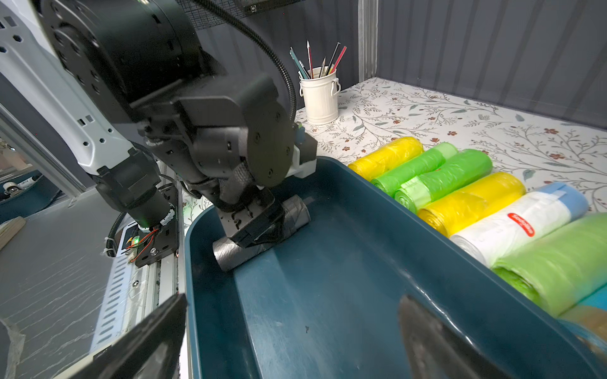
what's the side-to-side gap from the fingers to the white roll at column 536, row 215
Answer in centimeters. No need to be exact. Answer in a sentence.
I need to move sideways to line up with the white roll at column 536, row 215, and the move is 27 centimeters to the right.
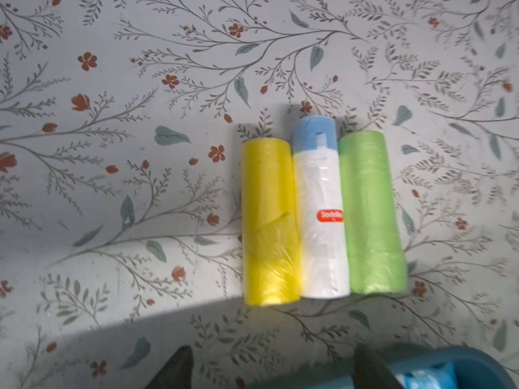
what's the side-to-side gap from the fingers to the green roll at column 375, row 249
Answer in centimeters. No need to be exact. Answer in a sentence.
I need to move sideways to line up with the green roll at column 375, row 249, and the move is 8 centimeters to the right.
